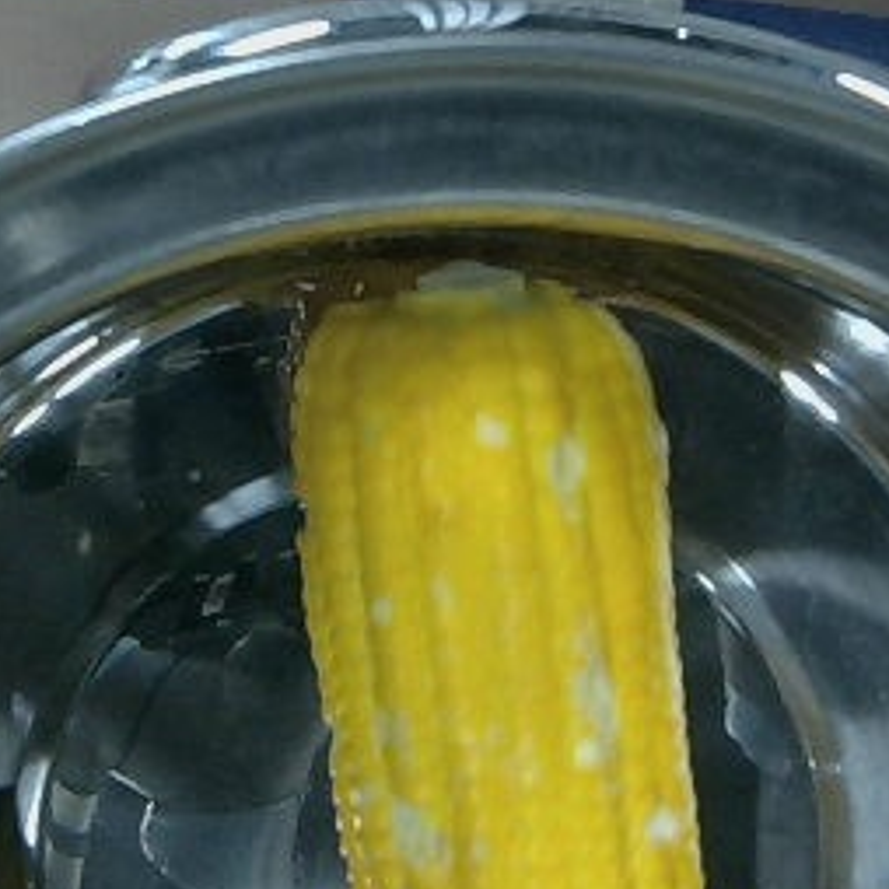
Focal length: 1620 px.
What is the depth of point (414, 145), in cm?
16.7
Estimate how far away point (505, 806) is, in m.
0.20
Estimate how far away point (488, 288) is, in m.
0.20
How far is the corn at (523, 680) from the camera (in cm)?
20.8
